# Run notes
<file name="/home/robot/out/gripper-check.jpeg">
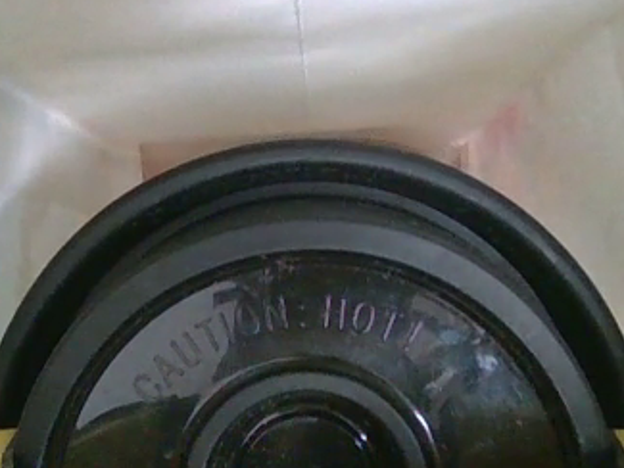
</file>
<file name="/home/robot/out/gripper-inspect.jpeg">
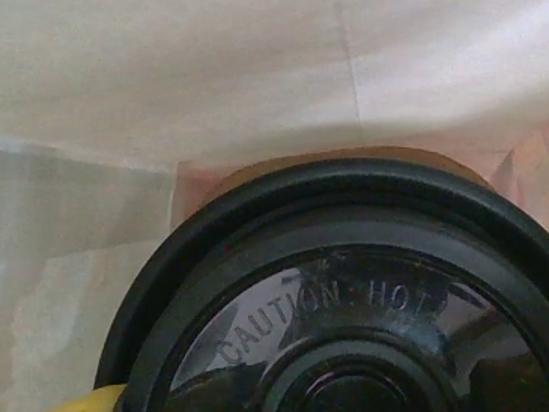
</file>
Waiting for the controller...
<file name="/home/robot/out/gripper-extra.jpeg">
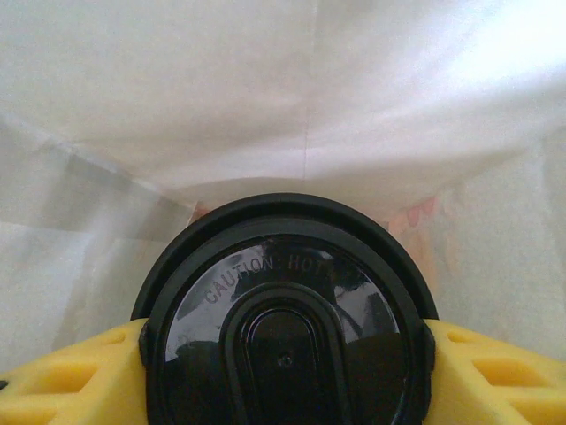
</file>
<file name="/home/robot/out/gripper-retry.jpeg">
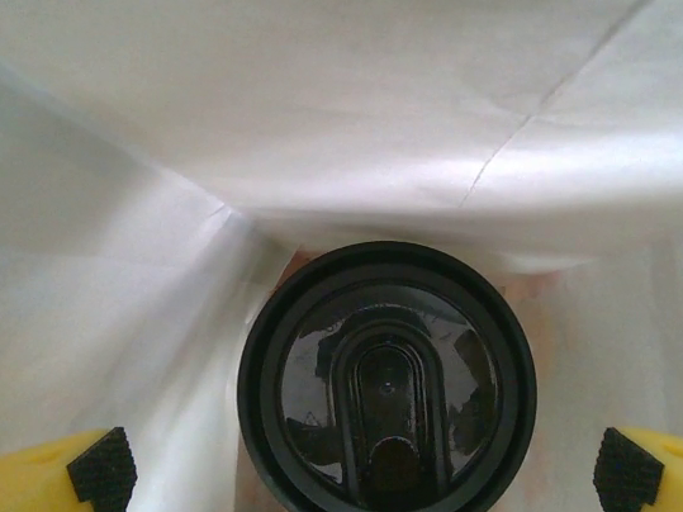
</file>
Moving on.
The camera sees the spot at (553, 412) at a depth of 24.9 cm.
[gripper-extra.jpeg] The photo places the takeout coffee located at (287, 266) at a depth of 9.1 cm.
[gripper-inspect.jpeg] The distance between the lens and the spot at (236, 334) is 8.4 cm.
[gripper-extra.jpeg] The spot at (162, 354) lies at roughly 8.7 cm from the camera.
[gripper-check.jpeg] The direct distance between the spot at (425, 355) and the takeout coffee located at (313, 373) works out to 1.3 cm.
